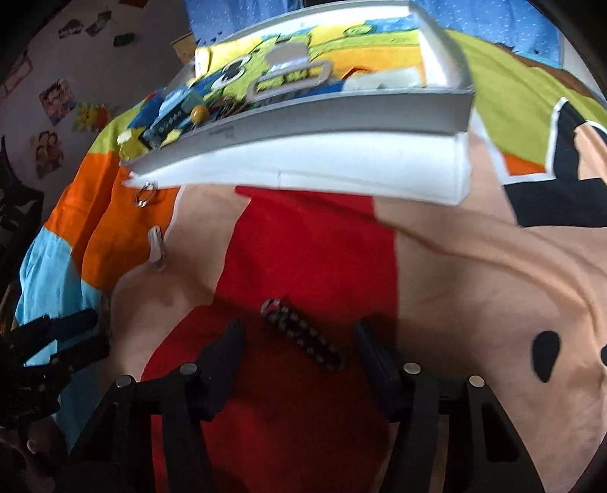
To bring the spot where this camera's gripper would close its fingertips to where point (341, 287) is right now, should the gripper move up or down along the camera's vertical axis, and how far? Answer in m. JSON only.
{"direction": "up", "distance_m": 0.024}

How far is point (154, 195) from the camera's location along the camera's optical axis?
206 mm

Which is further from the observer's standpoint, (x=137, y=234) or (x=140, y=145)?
(x=140, y=145)

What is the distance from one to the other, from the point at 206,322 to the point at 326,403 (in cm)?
7.8

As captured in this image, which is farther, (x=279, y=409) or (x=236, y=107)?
(x=236, y=107)

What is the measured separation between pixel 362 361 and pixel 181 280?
0.439ft

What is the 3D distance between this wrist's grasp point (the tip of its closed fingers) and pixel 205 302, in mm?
65

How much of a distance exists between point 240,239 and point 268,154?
65 millimetres

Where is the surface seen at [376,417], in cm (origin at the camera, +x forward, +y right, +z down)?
(8.5, 3.5, 7.0)

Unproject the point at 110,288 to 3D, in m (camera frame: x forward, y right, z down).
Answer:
(0.145, -0.155, 0.020)

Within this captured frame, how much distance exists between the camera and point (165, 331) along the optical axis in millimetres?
112

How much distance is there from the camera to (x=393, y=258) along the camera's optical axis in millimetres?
113

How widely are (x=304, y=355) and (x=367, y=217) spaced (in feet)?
0.27

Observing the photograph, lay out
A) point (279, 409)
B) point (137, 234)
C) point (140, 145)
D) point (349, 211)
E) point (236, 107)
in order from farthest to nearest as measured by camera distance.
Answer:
point (140, 145), point (137, 234), point (236, 107), point (349, 211), point (279, 409)

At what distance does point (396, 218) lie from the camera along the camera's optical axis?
12.1 centimetres

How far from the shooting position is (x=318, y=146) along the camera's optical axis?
142 mm

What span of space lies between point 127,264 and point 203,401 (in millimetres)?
160

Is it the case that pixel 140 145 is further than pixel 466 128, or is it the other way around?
pixel 140 145

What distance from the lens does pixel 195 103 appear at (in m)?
0.18

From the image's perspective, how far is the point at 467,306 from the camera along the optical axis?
90mm

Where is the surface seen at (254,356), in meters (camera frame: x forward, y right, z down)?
(0.112, -0.023, 0.047)

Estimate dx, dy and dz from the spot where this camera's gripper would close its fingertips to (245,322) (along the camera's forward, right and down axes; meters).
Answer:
(0.002, -0.033, -0.002)

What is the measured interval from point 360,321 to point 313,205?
0.08m

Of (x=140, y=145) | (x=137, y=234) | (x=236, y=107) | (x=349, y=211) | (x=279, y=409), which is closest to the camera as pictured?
(x=279, y=409)

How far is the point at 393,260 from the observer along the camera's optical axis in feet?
0.37

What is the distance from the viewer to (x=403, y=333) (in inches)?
4.07

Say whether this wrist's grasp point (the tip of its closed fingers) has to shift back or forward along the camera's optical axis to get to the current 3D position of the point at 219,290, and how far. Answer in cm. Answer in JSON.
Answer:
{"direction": "forward", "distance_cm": 2.1}
